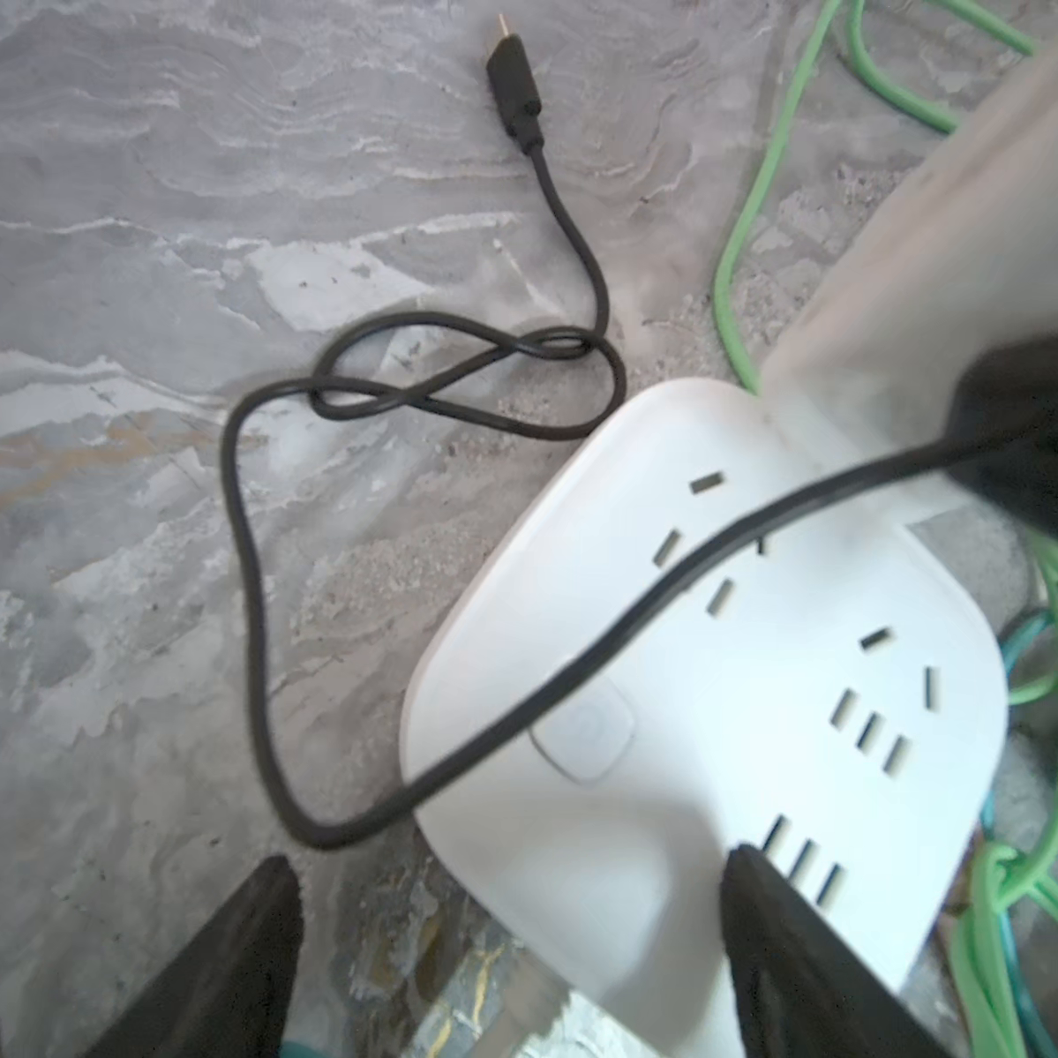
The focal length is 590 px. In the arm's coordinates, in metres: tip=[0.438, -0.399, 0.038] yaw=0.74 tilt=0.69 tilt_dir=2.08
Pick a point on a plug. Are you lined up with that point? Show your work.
Plug: at (515, 93)
Going straight down, the gripper lands at: (504, 885)
Gap right in the picture ~ 0.007 m
Gap up in the picture ~ 0.156 m
Picture right, in the arm's axes = (cos(yaw), sin(yaw)) = (cos(0.74), sin(0.74)) = (0.738, 0.674)
Picture up, in the arm's axes = (-sin(yaw), cos(yaw)) = (-0.674, 0.738)
Move = gap right * picture right + gap up * picture up = 0.007 * (0.738, 0.674) + 0.156 * (-0.674, 0.738) = (-0.100, 0.120) m
Goal = tip + move = (0.438, -0.399) + (-0.100, 0.120) = (0.338, -0.279) m
Distance to move = sqrt((-0.100)**2 + 0.120**2) = 0.156 m
Lined up (within 0.02 m)? 0.156 >= 0.02, so no
